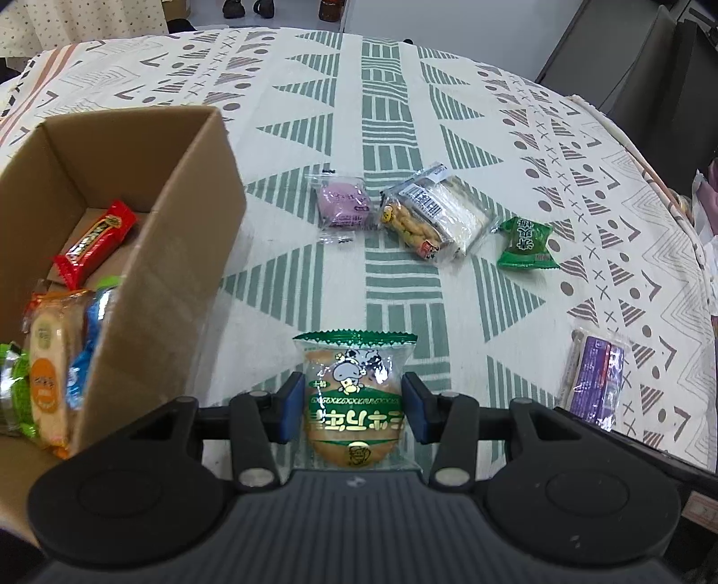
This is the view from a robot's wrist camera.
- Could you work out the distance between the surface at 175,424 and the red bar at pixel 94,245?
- They're about 16 centimeters apart.
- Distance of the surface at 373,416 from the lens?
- Maybe 12 centimeters.
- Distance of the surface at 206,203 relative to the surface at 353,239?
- I'd say 11 centimeters.
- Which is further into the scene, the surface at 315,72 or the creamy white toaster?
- This photo doesn't show any creamy white toaster.
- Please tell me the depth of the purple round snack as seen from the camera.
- Maybe 22 centimeters.
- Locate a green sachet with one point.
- 525,245
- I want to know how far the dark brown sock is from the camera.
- This image doesn't seem to have a dark brown sock in it.
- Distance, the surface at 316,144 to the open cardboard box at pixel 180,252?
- Around 19 centimeters, point to point.
